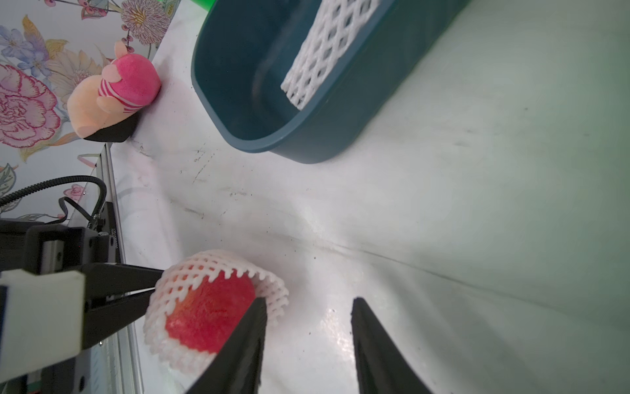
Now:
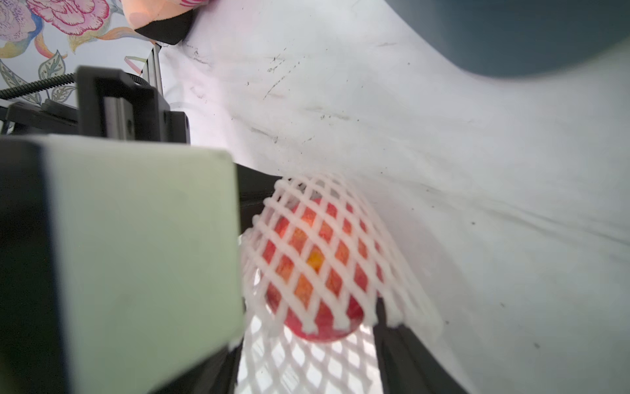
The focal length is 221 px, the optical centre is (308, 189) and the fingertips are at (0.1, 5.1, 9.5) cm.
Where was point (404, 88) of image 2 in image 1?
[274, 170]
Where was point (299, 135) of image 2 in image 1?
[217, 210]
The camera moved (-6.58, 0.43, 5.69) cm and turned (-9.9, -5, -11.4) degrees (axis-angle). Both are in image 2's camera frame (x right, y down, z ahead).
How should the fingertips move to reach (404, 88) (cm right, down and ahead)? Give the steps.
In image 1: (274, 170)
Lens distortion: small
Without the rotation = (274, 170) rotated by (9.9, 5, 11.4) degrees = (301, 126)
Disparity in x = 301 - 404 = -103 px
Pixels from centre = 301 - 308 = -7 px
Depth = (focal length * move right - pixels from centre * move ahead) / disparity = (221 * (-6.58) - (-7) * 5.69) / (-103) = (-1454.18 - (-39.83)) / (-103) = -1414.35 / (-103) = 13.7 cm
Right of the camera ~ 6.0 cm
Down from the camera ~ -5.8 cm
From the fingertips = (right, down, depth) - fingertips = (6.0, -5.8, 13.7) - (0.1, 5.1, 9.5) = (5.9, -10.9, 4.2) cm
Between the fingers? no
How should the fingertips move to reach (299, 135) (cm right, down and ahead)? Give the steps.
In image 1: (217, 210)
Lens distortion: small
Without the rotation = (217, 210) rotated by (9.9, 5, 11.4) degrees = (240, 156)
Disparity in x = 240 - 299 = -59 px
Pixels from centre = 240 - 308 = -68 px
Depth = (focal length * move right - pixels from centre * move ahead) / disparity = (221 * (-6.58) - (-68) * 5.69) / (-59) = (-1454.18 - (-386.92)) / (-59) = -1067.26 / (-59) = 18.1 cm
Right of the camera ~ -0.7 cm
Down from the camera ~ -4.1 cm
From the fingertips = (right, down, depth) - fingertips = (-0.7, -4.1, 18.1) - (0.1, 5.1, 9.5) = (-0.8, -9.2, 8.6) cm
Between the fingers? no
